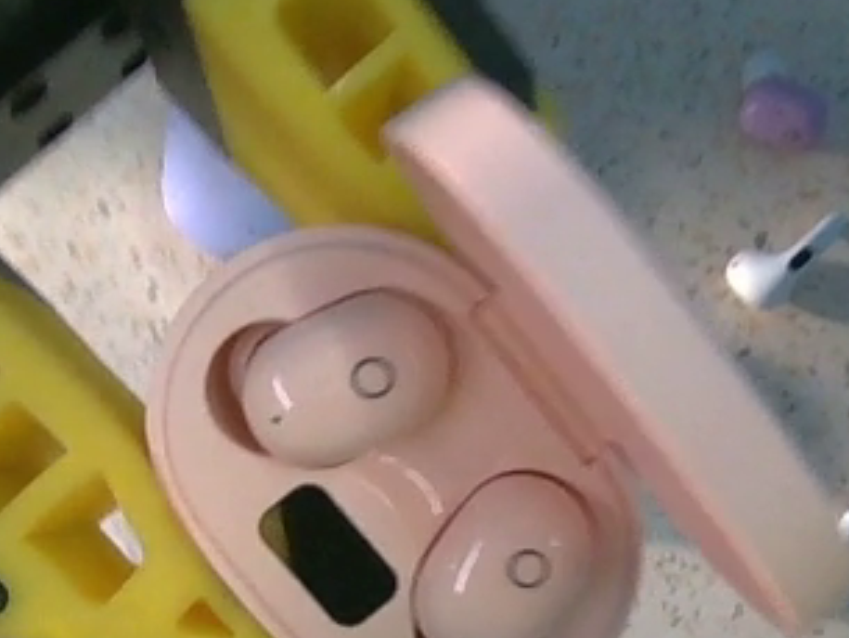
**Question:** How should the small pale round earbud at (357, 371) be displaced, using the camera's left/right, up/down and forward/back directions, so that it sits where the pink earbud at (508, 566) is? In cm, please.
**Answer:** right: 1.4 centimetres, down: 2.0 centimetres, forward: 0.5 centimetres

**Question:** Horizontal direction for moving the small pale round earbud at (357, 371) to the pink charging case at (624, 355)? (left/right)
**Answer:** right

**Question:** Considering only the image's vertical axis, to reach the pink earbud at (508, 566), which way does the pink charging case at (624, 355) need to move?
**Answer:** down

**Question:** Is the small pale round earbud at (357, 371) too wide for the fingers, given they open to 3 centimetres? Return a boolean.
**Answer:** false

